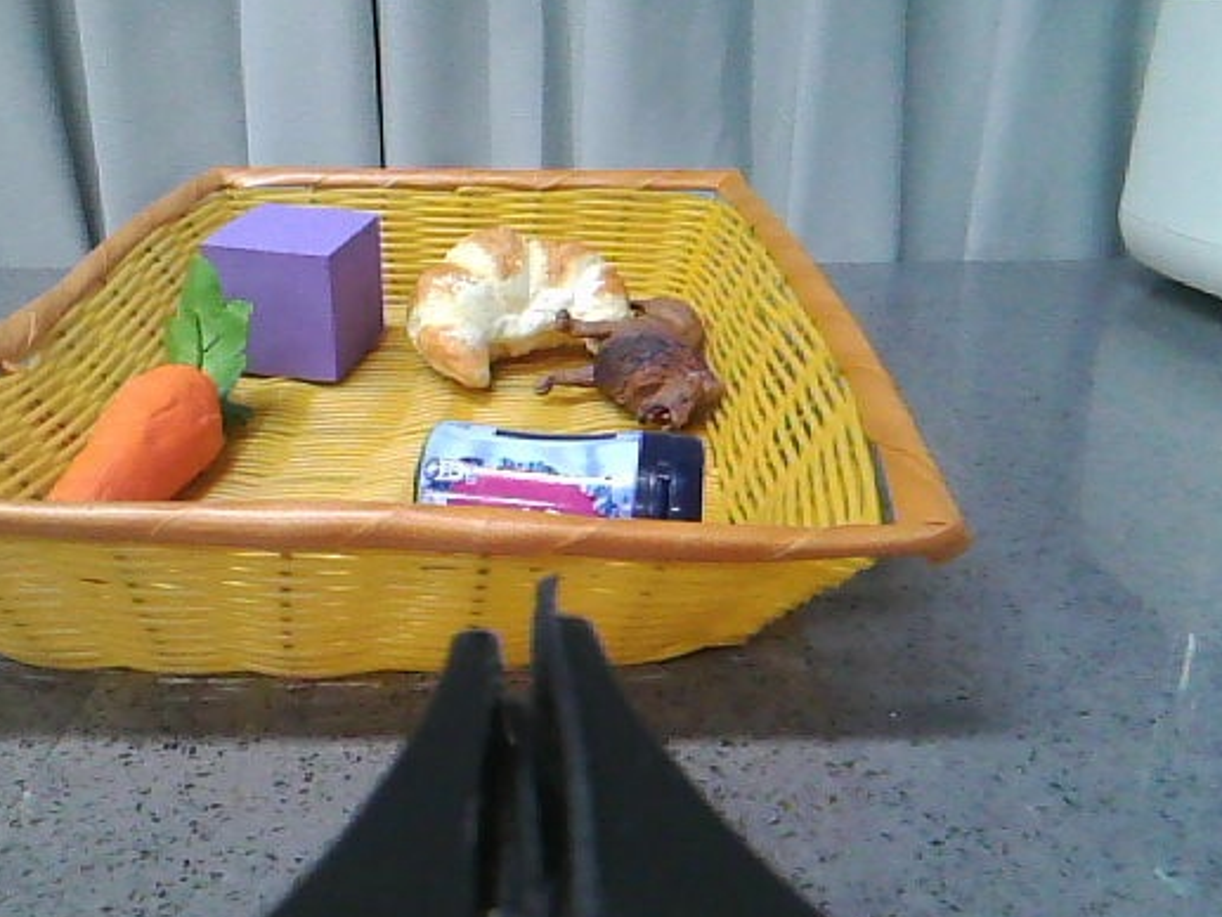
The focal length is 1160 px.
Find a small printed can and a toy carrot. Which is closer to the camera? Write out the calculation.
Small printed can: pixel (629, 473), depth ≈ 31.1 cm
Toy carrot: pixel (161, 426), depth ≈ 39.3 cm
Comparison: 31.1 < 39.3
Closer: small printed can
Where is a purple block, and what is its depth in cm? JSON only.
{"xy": [303, 261], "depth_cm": 48.3}
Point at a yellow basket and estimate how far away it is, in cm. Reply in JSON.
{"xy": [299, 566], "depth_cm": 26.5}
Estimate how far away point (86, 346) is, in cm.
45.7
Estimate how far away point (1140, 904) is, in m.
0.235
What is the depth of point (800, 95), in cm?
72.7
